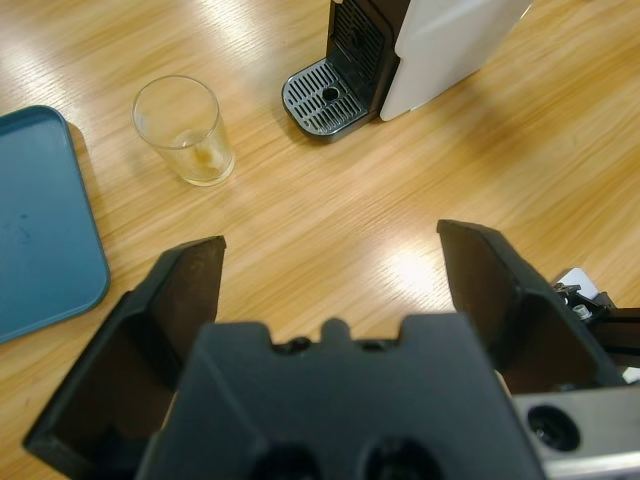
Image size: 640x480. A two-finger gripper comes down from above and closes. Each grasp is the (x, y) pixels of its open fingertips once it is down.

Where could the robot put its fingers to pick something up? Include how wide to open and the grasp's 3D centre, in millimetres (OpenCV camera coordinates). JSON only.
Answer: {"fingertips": [[141, 149], [228, 107]], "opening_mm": 90, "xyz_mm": [-134, -125, 281]}

